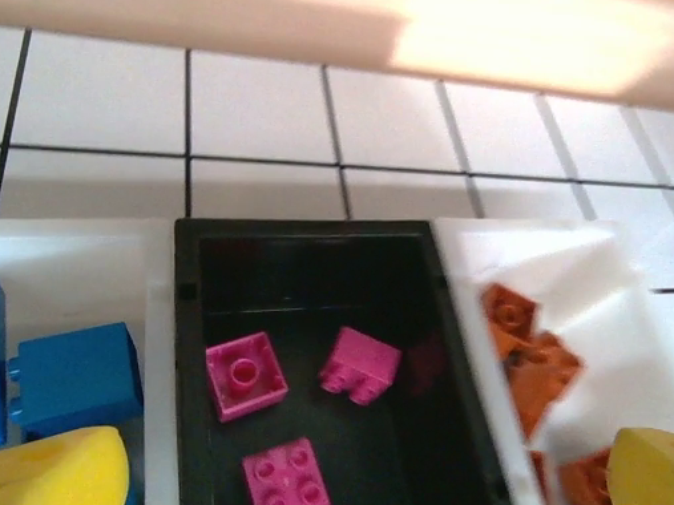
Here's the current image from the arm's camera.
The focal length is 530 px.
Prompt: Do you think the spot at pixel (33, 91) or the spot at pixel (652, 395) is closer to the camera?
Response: spot at pixel (652, 395)

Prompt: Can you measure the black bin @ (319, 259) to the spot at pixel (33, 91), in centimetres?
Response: 22.1

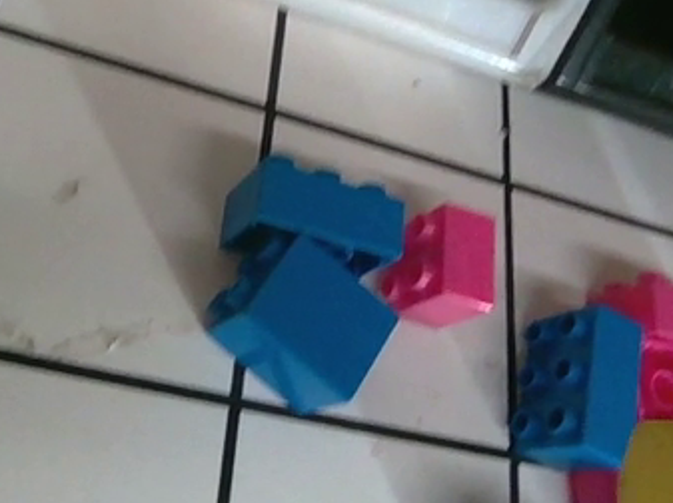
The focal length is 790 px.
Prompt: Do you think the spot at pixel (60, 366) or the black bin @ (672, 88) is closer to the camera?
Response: spot at pixel (60, 366)

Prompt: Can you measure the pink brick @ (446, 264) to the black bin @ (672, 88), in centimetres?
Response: 12.9

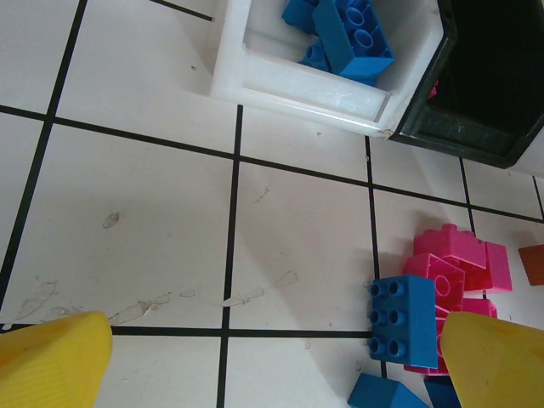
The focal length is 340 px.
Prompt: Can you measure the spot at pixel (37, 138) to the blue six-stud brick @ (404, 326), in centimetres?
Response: 21.4

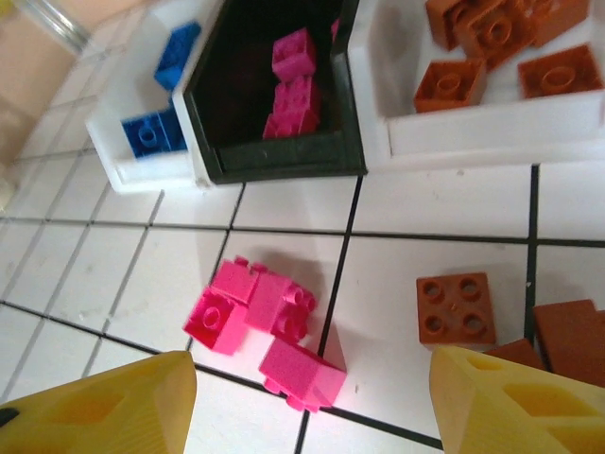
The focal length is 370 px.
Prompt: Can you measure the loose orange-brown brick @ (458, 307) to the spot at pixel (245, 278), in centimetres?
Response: 11.6

